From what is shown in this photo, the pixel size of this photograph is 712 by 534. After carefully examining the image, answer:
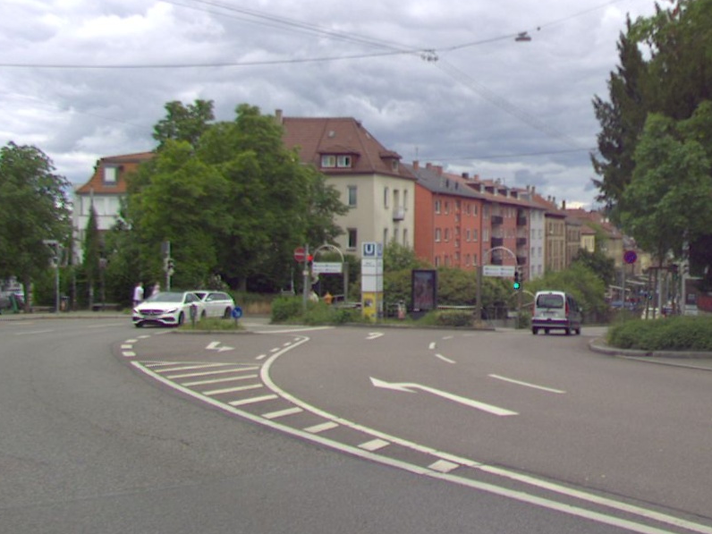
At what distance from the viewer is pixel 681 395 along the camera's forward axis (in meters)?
12.6

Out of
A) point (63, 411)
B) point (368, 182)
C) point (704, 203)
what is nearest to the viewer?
point (63, 411)

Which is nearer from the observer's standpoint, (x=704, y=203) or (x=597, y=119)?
(x=704, y=203)

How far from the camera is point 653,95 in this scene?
29.8 m

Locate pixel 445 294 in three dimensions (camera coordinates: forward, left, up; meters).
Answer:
(45.15, -4.60, -1.36)

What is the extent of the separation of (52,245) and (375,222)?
104 feet

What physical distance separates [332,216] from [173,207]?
1602 cm

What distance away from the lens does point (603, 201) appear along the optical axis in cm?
3450

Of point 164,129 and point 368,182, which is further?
point 368,182

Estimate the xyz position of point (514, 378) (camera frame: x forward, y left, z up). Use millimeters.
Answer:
(15557, -2826, -1928)

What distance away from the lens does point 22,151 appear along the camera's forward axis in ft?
174

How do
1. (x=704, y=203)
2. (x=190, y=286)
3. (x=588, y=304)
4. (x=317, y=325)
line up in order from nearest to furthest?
(x=704, y=203), (x=317, y=325), (x=190, y=286), (x=588, y=304)

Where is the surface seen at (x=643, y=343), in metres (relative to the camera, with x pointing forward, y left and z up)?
(21.95, -7.33, -1.92)

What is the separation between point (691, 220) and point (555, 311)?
40.3 feet

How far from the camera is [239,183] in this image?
56.4 meters

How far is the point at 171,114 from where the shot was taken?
232ft

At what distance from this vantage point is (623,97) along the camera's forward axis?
106ft

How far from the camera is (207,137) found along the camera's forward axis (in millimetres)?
70214

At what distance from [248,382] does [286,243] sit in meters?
44.3

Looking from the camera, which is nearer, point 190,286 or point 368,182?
point 190,286

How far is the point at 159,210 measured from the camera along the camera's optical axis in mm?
51428

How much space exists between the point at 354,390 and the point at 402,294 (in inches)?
1294

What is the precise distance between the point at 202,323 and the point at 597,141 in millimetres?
16188
